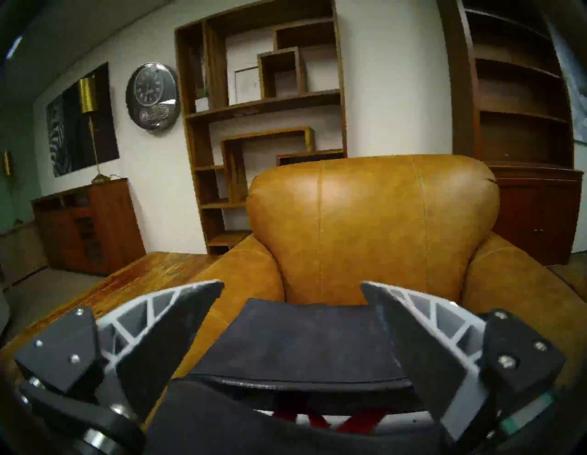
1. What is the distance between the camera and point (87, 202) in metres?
2.06 m.
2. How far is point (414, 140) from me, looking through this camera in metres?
1.47 m.
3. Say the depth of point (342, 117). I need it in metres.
1.28 m.
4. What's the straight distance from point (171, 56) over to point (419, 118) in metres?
2.04 m.
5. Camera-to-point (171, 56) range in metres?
1.65 m.
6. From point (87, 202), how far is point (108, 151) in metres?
0.59 m.
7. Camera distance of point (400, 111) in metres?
1.43 m.
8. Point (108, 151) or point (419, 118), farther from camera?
Point (108, 151).
